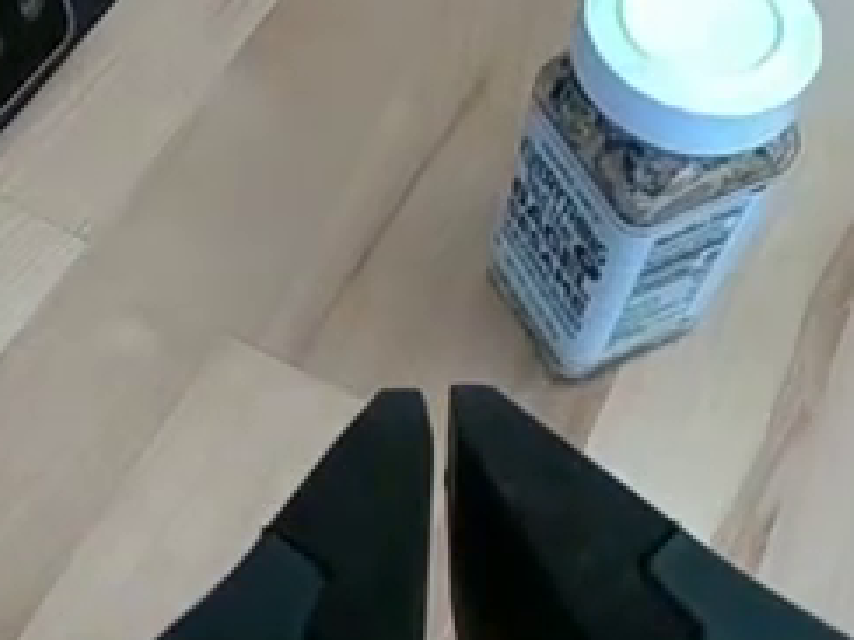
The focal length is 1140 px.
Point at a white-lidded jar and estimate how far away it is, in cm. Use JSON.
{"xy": [656, 141], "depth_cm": 20.7}
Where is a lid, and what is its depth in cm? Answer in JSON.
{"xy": [694, 54], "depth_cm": 20.5}
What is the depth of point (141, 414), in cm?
28.2
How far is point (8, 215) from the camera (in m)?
0.313
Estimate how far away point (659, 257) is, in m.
0.237
